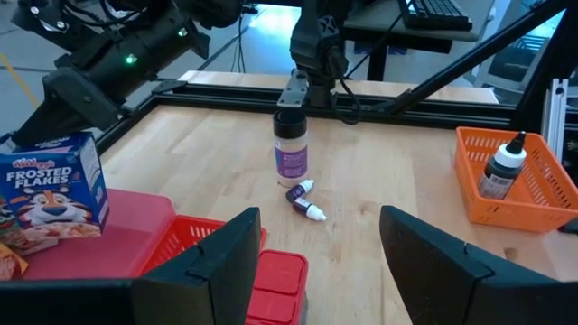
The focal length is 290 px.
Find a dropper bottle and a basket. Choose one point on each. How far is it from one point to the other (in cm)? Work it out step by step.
Dropper bottle: pixel (502, 170), depth ≈ 33.9 cm
Basket: pixel (538, 206), depth ≈ 32.6 cm
Difference in the image plane ≈ 5.2 cm
Depth difference = 33.9 - 32.6 = 1.3 cm
Total distance = √(difference in the image plane² + depth difference²) = √(5.2² + 1.3²) = 5.4 cm
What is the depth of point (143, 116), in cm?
61.1
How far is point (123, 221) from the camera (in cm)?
38.4
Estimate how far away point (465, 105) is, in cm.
55.9
